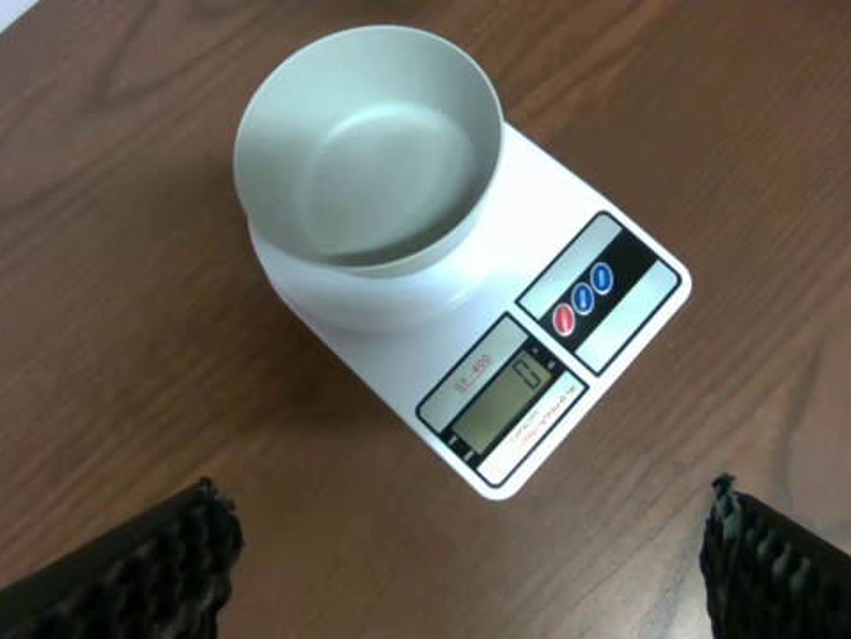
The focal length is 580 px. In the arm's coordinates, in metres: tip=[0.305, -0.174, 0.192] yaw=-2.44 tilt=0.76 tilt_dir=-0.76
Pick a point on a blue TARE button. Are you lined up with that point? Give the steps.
Blue TARE button: at (601, 272)
Going straight down, the gripper lands at: (513, 504)
Offset right in the image ≈ 0.047 m
Offset up in the image ≈ 0.112 m
Image right, in the arm's axes = (cos(yaw), sin(yaw)) = (cos(-2.44), sin(-2.44)) = (-0.764, -0.645)
Image up, in the arm's axes = (-sin(yaw), cos(yaw)) = (0.645, -0.764)
Move = offset right · image right + offset up · image up = 0.047 · (-0.764, -0.645) + 0.112 · (0.645, -0.764) = (0.036, -0.116) m
Goal = tip + move = (0.305, -0.174) + (0.036, -0.116) = (0.341, -0.290) m
Length of the move = √(0.036² + (-0.116)²) = 0.121 m
Lined up (within 0.02 m)? 0.121 ≥ 0.02, so no
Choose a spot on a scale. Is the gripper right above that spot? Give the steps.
Scale: at (491, 339)
Going straight down, the gripper lands at: (513, 504)
Offset right in the image ≈ -0.009 m
Offset up in the image ≈ 0.078 m
Image right, in the arm's axes = (cos(yaw), sin(yaw)) = (cos(-2.44), sin(-2.44)) = (-0.764, -0.645)
Image up, in the arm's axes = (-sin(yaw), cos(yaw)) = (0.645, -0.764)
Move = offset right · image right + offset up · image up = -0.009 · (-0.764, -0.645) + 0.078 · (0.645, -0.764) = (0.057, -0.054) m
Goal = tip + move = (0.305, -0.174) + (0.057, -0.054) = (0.362, -0.228) m
Length of the move = √(0.057² + (-0.054)²) = 0.079 m
Lined up (within 0.02 m)? 0.079 ≥ 0.02, so no
